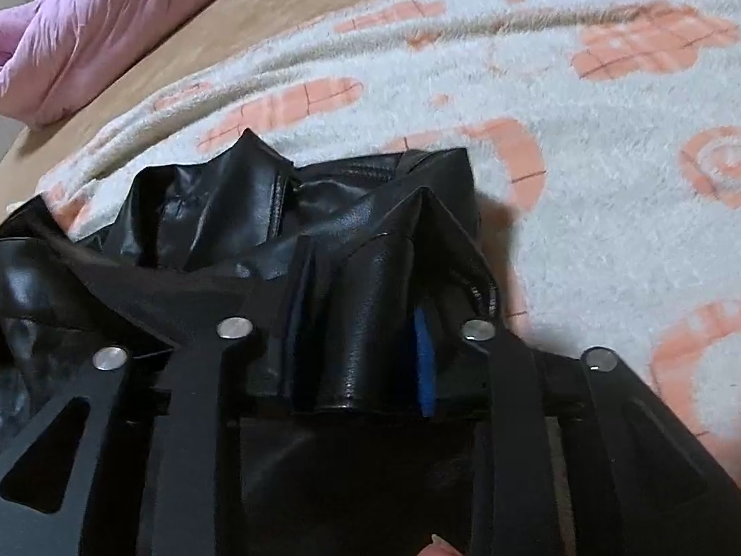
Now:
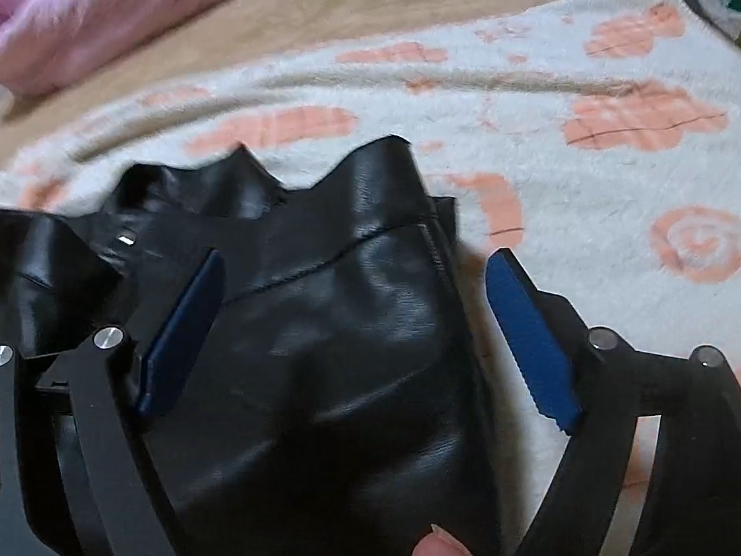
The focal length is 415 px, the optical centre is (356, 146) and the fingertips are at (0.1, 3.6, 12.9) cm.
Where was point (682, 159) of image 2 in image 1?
[700, 78]
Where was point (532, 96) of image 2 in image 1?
[536, 35]
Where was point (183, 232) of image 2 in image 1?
[201, 228]
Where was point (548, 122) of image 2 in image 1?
[557, 59]
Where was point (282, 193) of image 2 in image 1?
[294, 172]
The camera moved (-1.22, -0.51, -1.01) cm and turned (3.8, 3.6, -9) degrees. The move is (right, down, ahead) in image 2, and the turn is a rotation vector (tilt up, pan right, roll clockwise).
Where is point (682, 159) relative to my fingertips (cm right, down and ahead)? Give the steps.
Same point in image 1: (700, 78)
Lens distortion: too large to triangulate
Depth ~ 22.4 cm
Right of the camera ~ 22.9 cm
Down from the camera ~ 0.9 cm
Offset = (right, down, depth) - fingertips = (22.9, 0.9, 22.4) - (0.1, 3.6, 12.9) = (22.8, -2.7, 9.5) cm
Would the fingertips close on that exact spot? no
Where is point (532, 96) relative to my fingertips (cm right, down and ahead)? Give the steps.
Same point in image 1: (536, 35)
Lens distortion: too large to triangulate
Depth ~ 33.2 cm
Right of the camera ~ 15.2 cm
Down from the camera ~ -4.3 cm
Offset = (right, down, depth) - fingertips = (15.2, -4.3, 33.2) - (0.1, 3.6, 12.9) = (15.1, -7.9, 20.3) cm
Would the fingertips close on that exact spot? no
